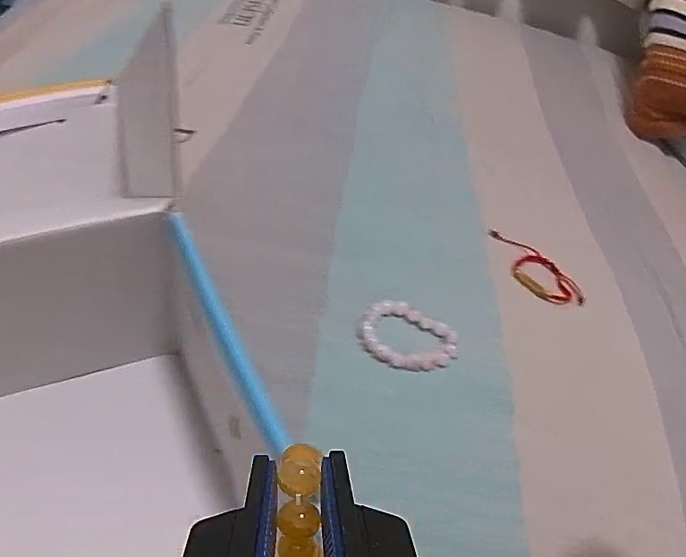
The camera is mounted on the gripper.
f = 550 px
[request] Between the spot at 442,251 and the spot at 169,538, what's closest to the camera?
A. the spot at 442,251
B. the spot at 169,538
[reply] B
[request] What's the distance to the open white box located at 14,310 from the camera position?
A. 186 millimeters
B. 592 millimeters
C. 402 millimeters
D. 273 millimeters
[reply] D
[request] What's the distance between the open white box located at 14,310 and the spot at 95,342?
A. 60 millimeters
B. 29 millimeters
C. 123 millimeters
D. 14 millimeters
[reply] A
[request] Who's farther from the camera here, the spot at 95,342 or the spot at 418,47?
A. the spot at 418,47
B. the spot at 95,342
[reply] A
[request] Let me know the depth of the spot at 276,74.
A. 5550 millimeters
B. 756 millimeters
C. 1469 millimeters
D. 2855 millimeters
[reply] B
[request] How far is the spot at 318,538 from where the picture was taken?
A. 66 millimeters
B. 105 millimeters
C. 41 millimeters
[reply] B
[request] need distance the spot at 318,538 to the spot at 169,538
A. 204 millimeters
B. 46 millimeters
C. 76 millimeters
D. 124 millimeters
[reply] A
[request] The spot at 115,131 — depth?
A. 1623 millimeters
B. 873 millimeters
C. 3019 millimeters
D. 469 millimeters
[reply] D
